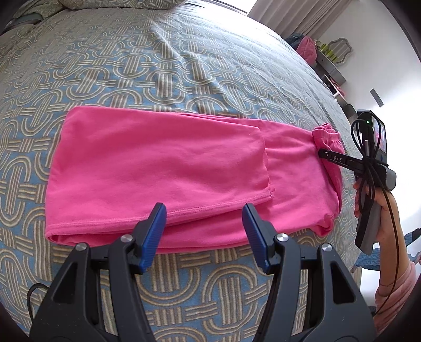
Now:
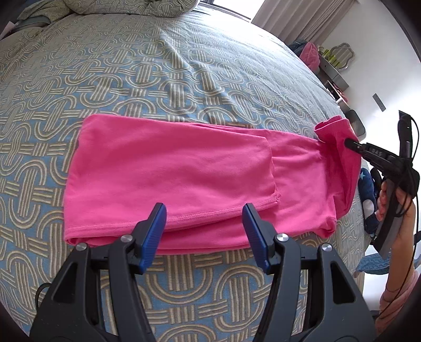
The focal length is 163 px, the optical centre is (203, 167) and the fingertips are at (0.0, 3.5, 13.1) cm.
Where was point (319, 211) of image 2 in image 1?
[317, 206]
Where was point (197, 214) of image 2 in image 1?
[180, 211]
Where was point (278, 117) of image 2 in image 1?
[273, 108]
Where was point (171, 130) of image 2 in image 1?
[157, 120]
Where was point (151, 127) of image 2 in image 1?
[136, 117]
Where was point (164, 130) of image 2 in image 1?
[148, 120]
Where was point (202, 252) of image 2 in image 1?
[189, 251]
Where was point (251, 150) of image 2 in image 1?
[243, 141]
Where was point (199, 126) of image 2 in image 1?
[186, 116]
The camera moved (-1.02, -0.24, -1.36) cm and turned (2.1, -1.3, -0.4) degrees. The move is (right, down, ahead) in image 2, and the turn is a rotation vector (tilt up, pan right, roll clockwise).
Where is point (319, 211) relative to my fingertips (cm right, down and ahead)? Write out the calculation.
Same point in image 1: (317, 206)
Lens distortion: too large to triangulate
Depth by eye: about 20.9 cm
Right of the camera: about 18.9 cm
Down from the camera: about 7.1 cm
Offset = (right, down, depth) - fingertips = (18.9, 7.1, 20.9) - (0.0, 3.5, 13.1) = (18.9, 3.6, 7.8) cm
Between the fingers? no
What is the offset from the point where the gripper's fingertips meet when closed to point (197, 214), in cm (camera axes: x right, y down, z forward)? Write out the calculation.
Same point in image 1: (180, 211)
Lens distortion: small
Corrected for the turn = (180, 211) rotated by (-2.1, 1.3, 0.4) degrees = (183, 217)
Parallax in x = 183 - 197 = -14 px
Pixels from centre = 183 - 203 = -20 px
Depth = (focal length * move right - pixels from centre * move ahead) / parallax = (163 * (-1.02) - (-20) * (-1.36)) / (-14) = (-166.26 - 27.2) / (-14) = -193.46 / (-14) = 13.8 cm
Right of the camera: about -0.6 cm
Down from the camera: about 4.1 cm
Offset = (right, down, depth) - fingertips = (-0.6, 4.1, 13.8) - (0.0, 3.5, 13.1) = (-0.6, 0.6, 0.7) cm
Between the fingers? maybe
